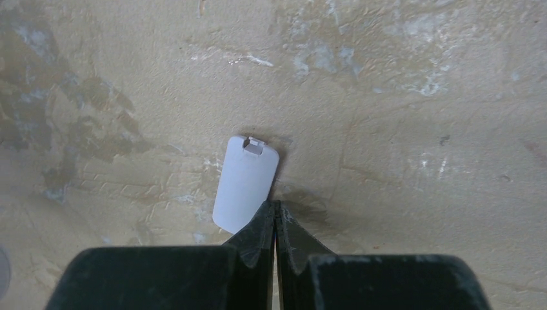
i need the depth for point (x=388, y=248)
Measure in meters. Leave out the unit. 0.145
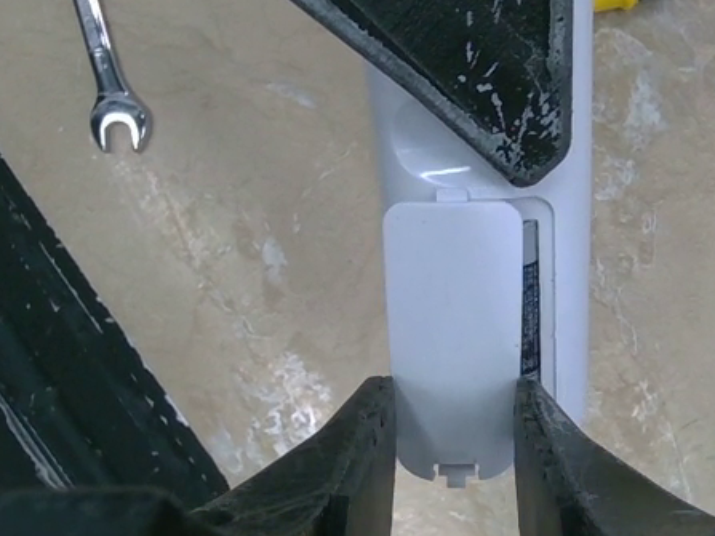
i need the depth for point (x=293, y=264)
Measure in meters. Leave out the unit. 0.307
